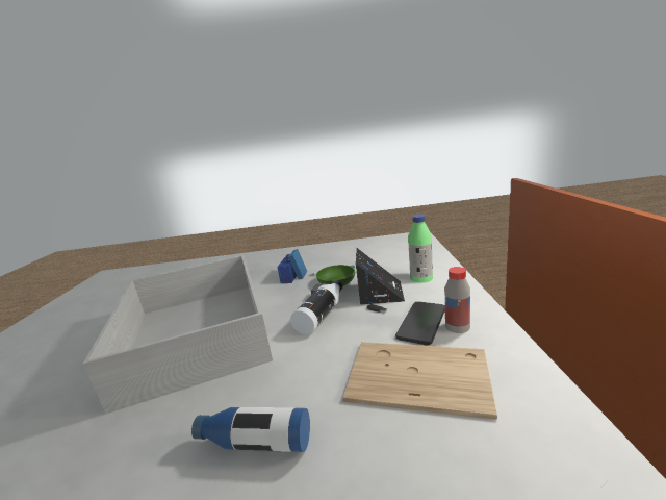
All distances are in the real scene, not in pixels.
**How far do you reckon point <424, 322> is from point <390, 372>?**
15.9 cm

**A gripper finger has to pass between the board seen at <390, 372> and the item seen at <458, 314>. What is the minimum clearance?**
5.4 cm

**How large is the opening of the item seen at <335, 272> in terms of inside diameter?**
9.8 cm

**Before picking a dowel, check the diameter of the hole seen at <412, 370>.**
2.0 cm

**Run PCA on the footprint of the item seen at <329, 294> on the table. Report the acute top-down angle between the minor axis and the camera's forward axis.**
65°

